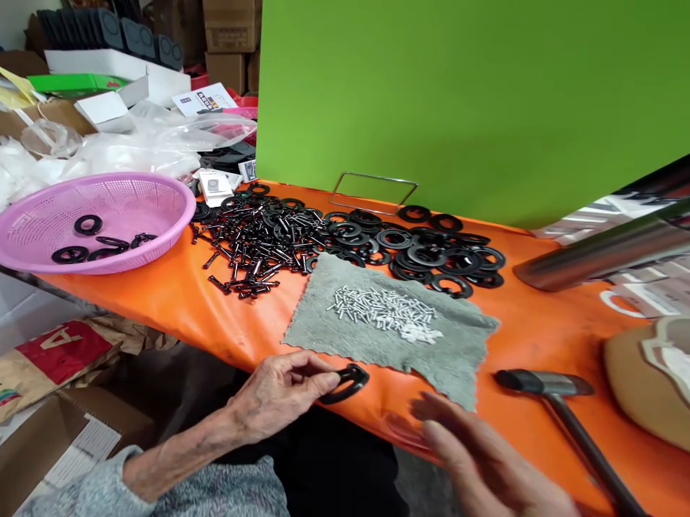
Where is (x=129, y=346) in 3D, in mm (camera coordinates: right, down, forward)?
(-583, 349, 464)

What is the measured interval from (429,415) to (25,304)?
2.891 ft

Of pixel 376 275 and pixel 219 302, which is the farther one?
pixel 376 275

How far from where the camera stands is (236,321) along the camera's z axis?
29.6 centimetres

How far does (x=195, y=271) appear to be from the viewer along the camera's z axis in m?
0.324

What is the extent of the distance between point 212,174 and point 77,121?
413mm

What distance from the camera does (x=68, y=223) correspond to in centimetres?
27.4

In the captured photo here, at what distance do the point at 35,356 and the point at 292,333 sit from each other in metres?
0.641

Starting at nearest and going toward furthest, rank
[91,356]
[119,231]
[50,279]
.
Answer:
[50,279]
[119,231]
[91,356]

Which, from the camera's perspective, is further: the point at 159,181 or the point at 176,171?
the point at 176,171

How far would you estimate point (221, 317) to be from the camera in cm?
29.0

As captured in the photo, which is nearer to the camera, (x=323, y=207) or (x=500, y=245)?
(x=323, y=207)

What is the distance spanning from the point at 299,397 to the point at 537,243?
608 mm

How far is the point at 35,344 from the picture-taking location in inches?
11.33

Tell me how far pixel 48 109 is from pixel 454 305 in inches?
36.05

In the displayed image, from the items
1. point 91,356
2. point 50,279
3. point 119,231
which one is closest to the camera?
point 50,279

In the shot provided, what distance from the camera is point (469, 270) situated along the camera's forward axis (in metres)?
0.497

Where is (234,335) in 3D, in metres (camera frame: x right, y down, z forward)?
(-0.141, 0.143, 0.281)

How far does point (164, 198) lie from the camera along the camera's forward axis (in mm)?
389

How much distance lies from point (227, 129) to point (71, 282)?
64.0 cm

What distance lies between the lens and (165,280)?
0.968 ft

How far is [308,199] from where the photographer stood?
1.809ft

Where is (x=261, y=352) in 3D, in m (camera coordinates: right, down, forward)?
(-0.102, 0.166, 0.284)
